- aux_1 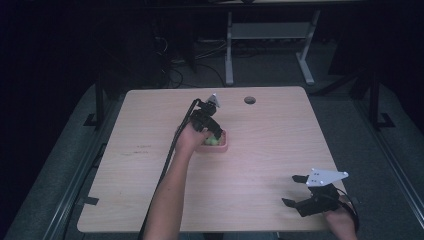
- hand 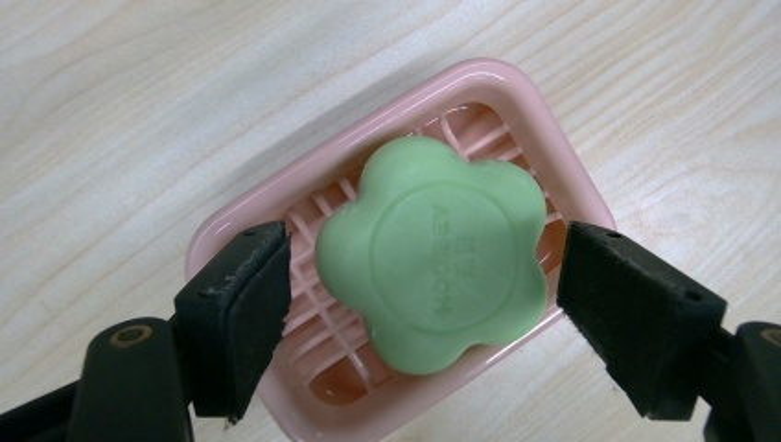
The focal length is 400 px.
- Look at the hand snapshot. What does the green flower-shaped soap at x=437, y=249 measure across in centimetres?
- roughly 5.9cm
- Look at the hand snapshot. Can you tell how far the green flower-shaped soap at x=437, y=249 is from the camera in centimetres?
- roughly 10.2cm
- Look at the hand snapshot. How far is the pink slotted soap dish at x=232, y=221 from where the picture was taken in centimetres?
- roughly 12.1cm
